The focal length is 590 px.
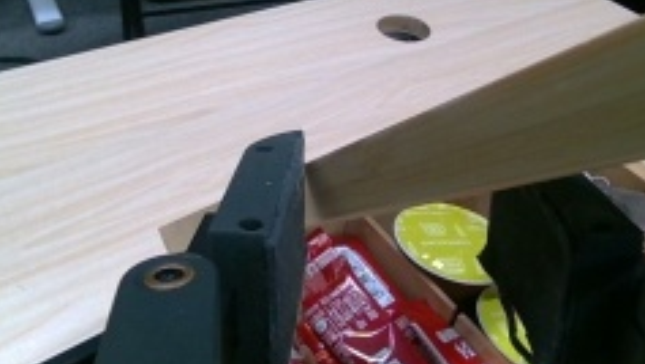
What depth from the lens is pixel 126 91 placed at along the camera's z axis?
437mm

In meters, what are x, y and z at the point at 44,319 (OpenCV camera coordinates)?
(-0.135, 0.067, 0.297)

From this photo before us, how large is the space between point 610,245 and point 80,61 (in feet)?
1.499

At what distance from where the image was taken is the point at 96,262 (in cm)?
32.4

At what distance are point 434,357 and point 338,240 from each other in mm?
66

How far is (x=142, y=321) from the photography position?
0.065 m

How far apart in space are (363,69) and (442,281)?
0.281m

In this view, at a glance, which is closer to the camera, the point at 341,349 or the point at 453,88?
the point at 341,349

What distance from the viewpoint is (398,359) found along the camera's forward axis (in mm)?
203

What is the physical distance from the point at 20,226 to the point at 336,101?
22.4 centimetres

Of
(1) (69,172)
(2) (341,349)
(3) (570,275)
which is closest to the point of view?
(3) (570,275)

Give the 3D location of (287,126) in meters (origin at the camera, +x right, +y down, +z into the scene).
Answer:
(-0.024, -0.040, 0.418)

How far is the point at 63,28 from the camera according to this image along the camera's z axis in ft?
5.507

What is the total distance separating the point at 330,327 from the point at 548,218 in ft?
0.478

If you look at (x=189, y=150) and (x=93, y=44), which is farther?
(x=93, y=44)

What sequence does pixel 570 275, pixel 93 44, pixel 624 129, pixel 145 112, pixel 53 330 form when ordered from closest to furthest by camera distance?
pixel 624 129, pixel 570 275, pixel 53 330, pixel 145 112, pixel 93 44

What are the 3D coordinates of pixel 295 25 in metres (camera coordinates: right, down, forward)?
(-0.024, -0.140, 0.523)

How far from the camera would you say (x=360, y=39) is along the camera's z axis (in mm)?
514

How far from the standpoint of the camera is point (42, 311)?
0.300 m

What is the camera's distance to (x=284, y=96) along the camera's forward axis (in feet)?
1.459

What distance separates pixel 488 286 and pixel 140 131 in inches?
10.41

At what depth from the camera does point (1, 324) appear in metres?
0.293

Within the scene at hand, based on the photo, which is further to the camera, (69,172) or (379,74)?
(379,74)
